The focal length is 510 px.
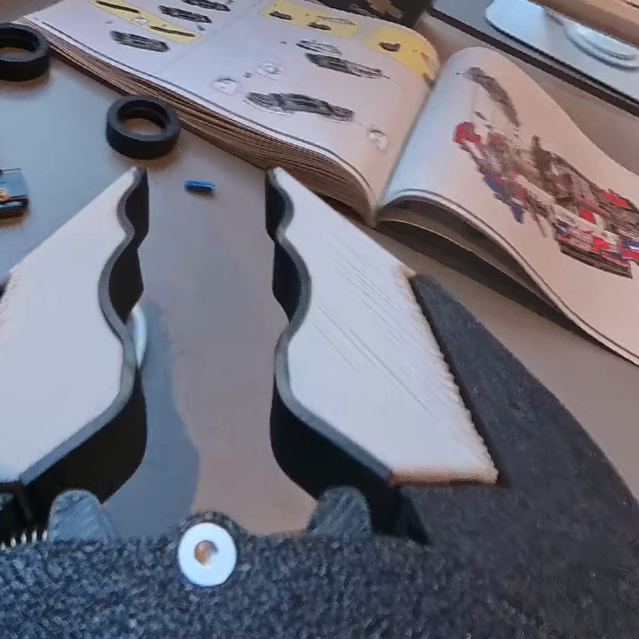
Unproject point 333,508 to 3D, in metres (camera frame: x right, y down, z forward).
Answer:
(0.000, 0.021, 0.065)

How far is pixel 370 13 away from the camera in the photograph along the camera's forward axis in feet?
1.393

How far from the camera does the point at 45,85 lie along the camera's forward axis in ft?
0.865

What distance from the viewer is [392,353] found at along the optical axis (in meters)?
0.086

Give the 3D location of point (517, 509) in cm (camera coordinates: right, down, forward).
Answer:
(2.1, 2.1, 7.1)

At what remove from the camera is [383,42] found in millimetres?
366

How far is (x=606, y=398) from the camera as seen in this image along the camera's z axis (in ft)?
0.994

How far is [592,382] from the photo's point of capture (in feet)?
1.001

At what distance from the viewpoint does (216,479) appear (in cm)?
20.3

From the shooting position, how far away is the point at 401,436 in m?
0.076

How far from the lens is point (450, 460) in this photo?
74mm
